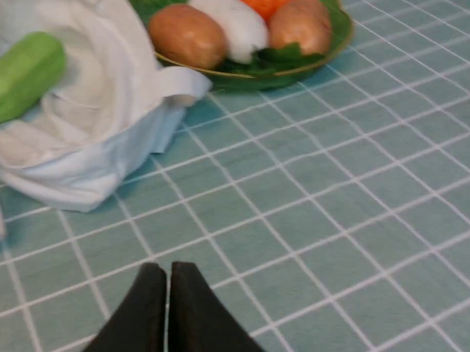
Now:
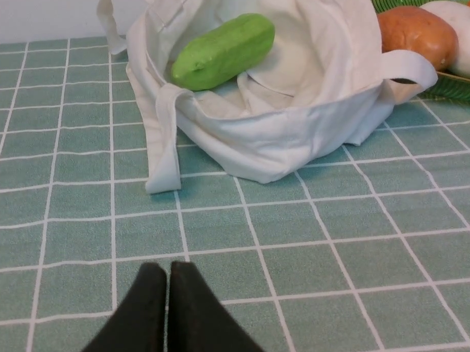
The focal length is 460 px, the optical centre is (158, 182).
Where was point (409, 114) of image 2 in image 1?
[202, 110]
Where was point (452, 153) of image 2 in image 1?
[239, 143]
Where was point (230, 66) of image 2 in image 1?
[29, 92]
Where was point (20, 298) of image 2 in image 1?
out of view
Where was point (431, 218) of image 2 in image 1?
[227, 211]
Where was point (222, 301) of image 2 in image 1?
[65, 344]
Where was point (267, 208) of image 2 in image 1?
[93, 235]
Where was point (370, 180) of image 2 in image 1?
[178, 186]
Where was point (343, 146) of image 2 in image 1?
[150, 156]
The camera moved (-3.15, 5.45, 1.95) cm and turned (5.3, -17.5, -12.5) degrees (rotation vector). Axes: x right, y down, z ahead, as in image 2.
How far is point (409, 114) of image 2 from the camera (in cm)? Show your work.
Same point in image 1: (202, 110)
Lens distortion: small
Corrected for the turn = (202, 110) rotated by (-5.3, 17.5, 12.5) degrees = (362, 177)
Shift in y = 177 - 114 = 63 px
Pixels from centre = 177 - 182 = -5 px
Depth = (focal length * move down - pixels from centre * move ahead) / shift = (460 * 5.45 - (-5) * 1.95) / 63 = (2507 - (-9.75)) / 63 = 2516.75 / 63 = 39.9 cm
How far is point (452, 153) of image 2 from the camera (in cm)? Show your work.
Same point in image 1: (239, 143)
Lens distortion: small
Corrected for the turn = (239, 143) rotated by (-5.3, 17.5, 12.5) degrees = (399, 221)
Shift in y = 221 - 153 = 68 px
Pixels from centre = 221 - 182 = 39 px
Depth = (focal length * move down - pixels from centre * move ahead) / shift = (460 * 5.45 - 39 * 1.95) / 68 = (2507 - 76.05) / 68 = 2430.95 / 68 = 35.7 cm
